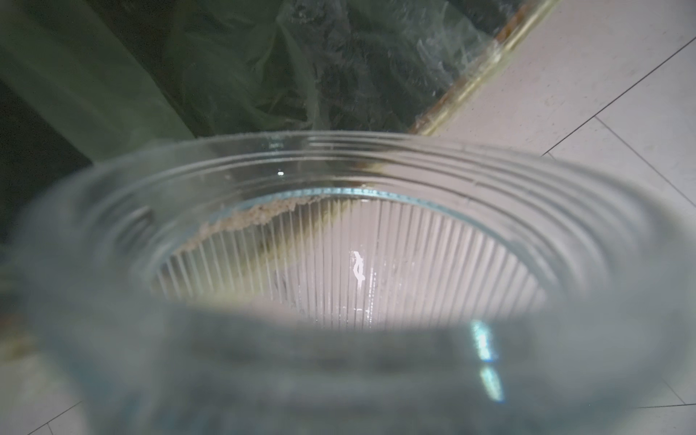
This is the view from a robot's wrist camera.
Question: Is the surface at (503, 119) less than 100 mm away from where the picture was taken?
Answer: No

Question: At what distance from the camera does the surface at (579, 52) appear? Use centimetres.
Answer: 21.2 cm

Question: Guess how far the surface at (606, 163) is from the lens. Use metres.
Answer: 0.238 m

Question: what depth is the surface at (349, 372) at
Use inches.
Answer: 5.3 in

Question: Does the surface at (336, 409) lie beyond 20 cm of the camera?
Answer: No

